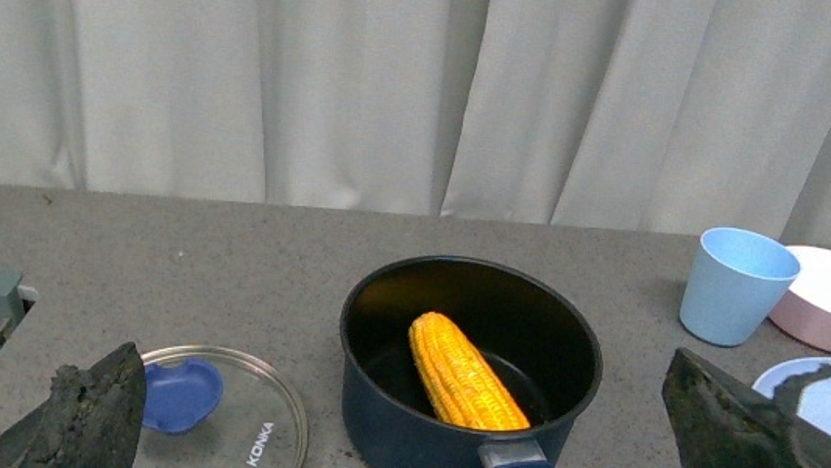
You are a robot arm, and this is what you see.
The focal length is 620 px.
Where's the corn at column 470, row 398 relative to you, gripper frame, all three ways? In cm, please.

7.1 right / 21.1 down / 21.8 forward

